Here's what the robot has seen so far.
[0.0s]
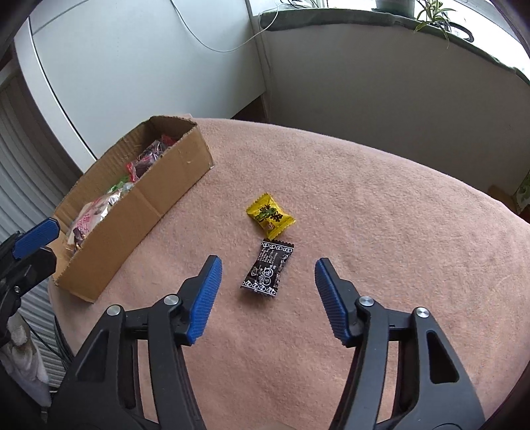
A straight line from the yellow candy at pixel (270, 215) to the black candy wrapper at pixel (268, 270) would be 52 mm long.
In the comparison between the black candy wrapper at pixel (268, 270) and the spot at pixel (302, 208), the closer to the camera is the black candy wrapper at pixel (268, 270).
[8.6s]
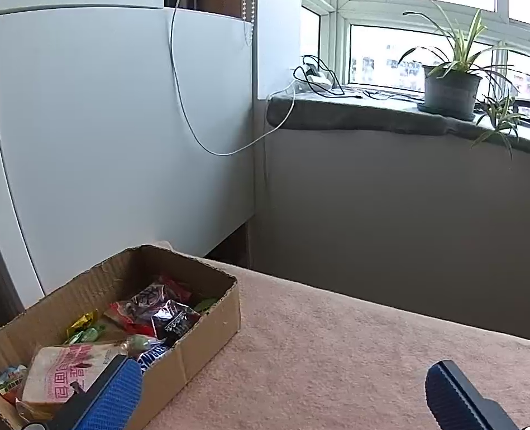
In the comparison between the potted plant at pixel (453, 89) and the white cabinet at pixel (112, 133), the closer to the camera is the white cabinet.
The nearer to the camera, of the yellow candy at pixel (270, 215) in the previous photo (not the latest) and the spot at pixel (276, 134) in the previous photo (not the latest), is the yellow candy at pixel (270, 215) in the previous photo (not the latest).
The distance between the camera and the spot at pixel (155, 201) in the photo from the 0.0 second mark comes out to 203 mm.
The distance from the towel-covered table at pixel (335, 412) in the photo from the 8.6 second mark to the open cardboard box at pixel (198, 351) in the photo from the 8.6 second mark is 137 mm.
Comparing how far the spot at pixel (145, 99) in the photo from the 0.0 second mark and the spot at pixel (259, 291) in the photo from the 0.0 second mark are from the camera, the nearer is the spot at pixel (259, 291) in the photo from the 0.0 second mark.
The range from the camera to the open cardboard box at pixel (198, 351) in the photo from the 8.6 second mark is 294 mm.
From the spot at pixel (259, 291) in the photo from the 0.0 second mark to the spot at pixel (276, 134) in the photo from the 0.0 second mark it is 213 mm.
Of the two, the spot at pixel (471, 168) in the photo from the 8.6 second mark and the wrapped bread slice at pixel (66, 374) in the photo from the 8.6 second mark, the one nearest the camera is the wrapped bread slice at pixel (66, 374) in the photo from the 8.6 second mark.
